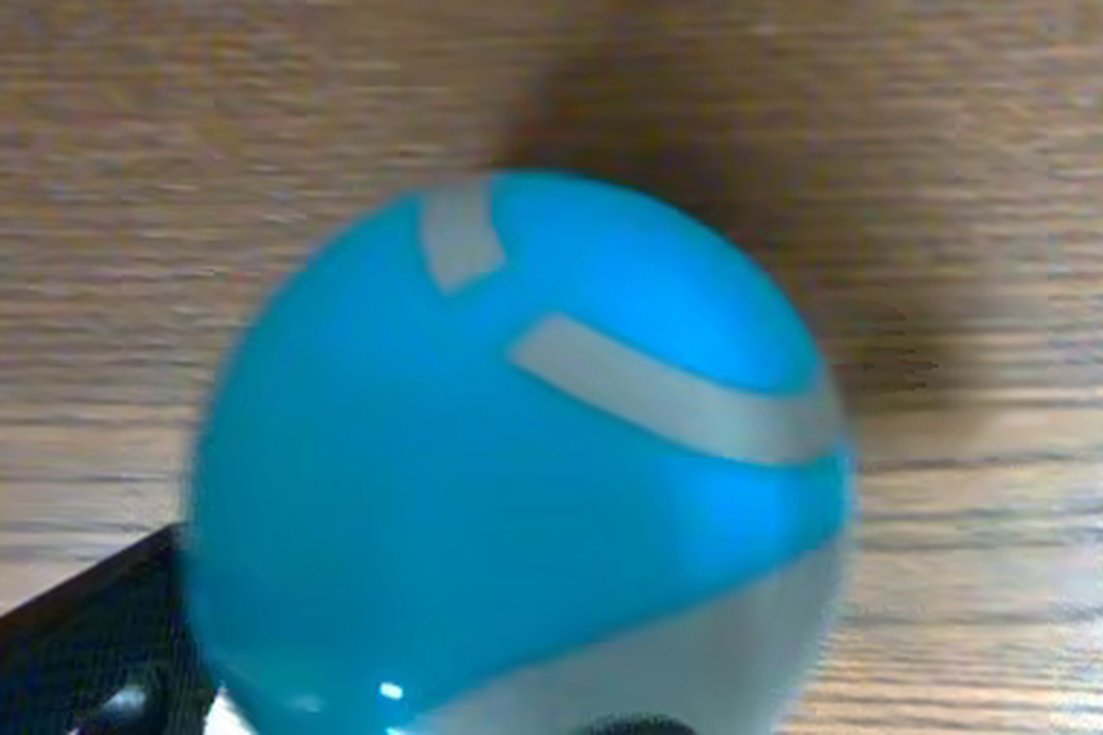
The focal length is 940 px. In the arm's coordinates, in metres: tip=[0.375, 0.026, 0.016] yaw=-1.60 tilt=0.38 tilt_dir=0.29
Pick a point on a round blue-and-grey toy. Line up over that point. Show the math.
Round blue-and-grey toy: pixel (519, 487)
Spot straight below the gripper: (669, 571)
Offset right in the image ≈ -0.010 m
Offset up in the image ≈ 0.016 m
Image right, in the arm's axes = (cos(yaw), sin(yaw)) = (cos(-1.60), sin(-1.60)) = (-0.029, -1.000)
Image up, in the arm's axes = (-sin(yaw), cos(yaw)) = (1.000, -0.029)
Move = offset right * image right + offset up * image up = -0.010 * (-0.029, -1.000) + 0.016 * (1.000, -0.029) = (0.016, 0.010) m
Goal = tip + move = (0.375, 0.026) + (0.016, 0.010) = (0.391, 0.036) m
Distance to move = sqrt(0.016^2 + 0.010^2) = 0.019 m
Lined up before the move (within 0.02 m)? 0.019 < 0.02, so yes
